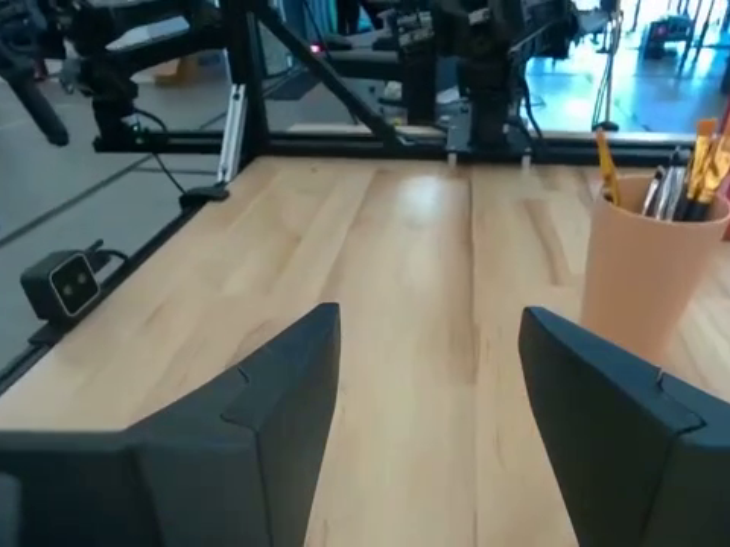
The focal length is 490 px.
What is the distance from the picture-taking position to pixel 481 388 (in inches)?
13.50

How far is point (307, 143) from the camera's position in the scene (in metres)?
0.781

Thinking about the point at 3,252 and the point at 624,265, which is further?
the point at 3,252

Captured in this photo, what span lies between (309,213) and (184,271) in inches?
6.63

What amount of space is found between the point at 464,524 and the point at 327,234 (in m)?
0.354

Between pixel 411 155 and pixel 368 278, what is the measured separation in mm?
342

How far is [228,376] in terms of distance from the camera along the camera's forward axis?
73 millimetres

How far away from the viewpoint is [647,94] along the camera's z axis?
424.1 cm

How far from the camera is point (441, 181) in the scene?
67.4cm

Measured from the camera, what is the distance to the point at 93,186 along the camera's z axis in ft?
9.408

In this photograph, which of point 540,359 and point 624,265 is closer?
point 540,359

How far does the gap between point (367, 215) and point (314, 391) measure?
51.8 cm

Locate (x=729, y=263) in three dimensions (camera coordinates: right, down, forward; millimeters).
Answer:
(361, -10, 465)

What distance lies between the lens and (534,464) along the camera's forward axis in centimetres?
28.8

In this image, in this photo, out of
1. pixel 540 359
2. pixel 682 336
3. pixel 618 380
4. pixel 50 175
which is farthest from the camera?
pixel 50 175

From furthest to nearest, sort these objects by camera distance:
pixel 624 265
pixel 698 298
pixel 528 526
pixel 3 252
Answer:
pixel 3 252 > pixel 698 298 > pixel 624 265 > pixel 528 526

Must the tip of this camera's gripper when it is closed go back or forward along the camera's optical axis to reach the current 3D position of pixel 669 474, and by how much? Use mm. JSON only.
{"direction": "back", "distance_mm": 52}

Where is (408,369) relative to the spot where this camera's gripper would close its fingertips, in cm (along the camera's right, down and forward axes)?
(1.6, 5.2, 25.4)

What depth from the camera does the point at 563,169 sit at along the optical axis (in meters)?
0.697

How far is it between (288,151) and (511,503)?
0.642 meters

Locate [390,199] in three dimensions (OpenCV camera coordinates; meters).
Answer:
(0.033, -0.093, 0.626)

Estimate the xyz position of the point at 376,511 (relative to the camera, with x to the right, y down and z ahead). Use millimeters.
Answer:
(7, 131, 269)

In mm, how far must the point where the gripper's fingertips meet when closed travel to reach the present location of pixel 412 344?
282

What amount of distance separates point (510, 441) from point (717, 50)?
566.6cm

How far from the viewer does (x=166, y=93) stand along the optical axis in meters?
4.610

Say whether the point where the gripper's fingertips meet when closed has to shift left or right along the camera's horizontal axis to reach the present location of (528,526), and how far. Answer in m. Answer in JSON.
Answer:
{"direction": "right", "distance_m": 0.071}

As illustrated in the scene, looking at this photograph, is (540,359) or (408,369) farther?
(408,369)
